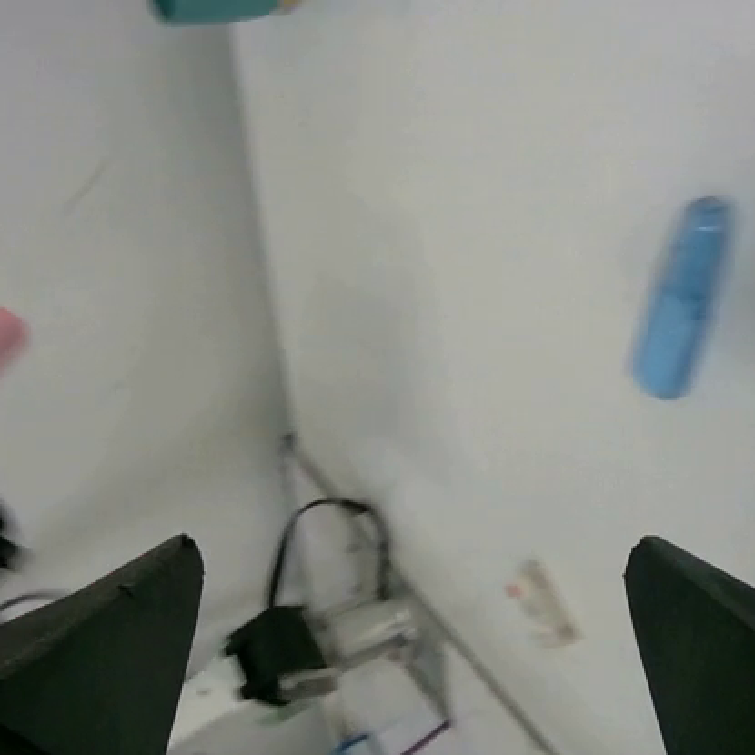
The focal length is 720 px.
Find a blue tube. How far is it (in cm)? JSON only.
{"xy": [672, 341], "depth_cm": 29.4}
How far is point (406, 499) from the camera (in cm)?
63.8
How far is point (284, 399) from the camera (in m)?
0.969
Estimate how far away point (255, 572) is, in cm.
106.7
